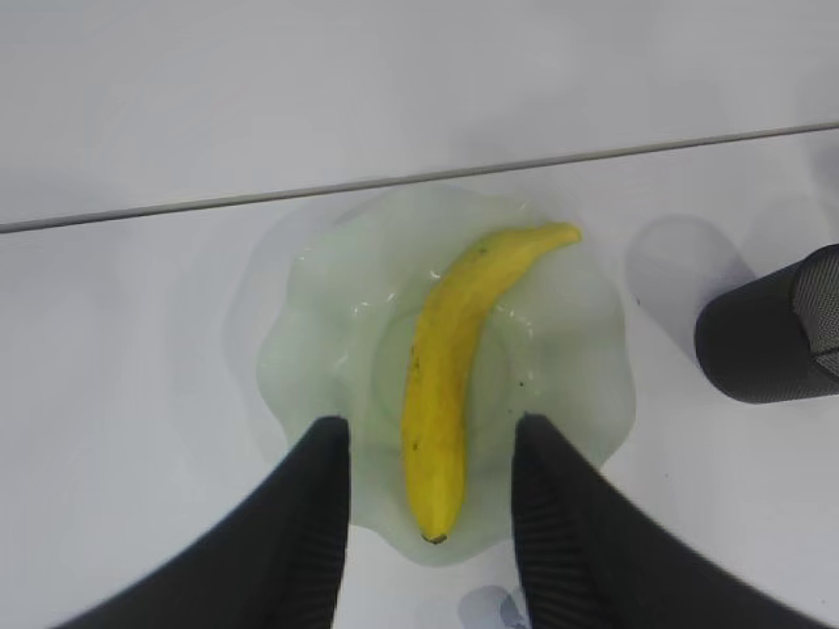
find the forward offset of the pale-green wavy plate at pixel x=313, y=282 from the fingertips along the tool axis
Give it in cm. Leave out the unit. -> 26.4
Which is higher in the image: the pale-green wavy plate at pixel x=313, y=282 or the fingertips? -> the pale-green wavy plate at pixel x=313, y=282
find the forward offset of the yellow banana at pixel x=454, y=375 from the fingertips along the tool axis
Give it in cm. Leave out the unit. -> 24.1
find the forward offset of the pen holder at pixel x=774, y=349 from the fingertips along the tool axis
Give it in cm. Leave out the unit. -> 23.2
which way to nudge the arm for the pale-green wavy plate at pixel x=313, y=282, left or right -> left
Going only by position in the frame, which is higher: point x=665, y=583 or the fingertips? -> the fingertips
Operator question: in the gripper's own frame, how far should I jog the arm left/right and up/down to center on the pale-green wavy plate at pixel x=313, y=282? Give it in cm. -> left by 6.9, down by 6.0
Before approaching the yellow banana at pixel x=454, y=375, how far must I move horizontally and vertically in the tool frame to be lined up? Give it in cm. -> right by 1.6, down by 11.1
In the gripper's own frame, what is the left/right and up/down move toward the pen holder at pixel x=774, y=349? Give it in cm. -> right by 19.6, down by 8.8
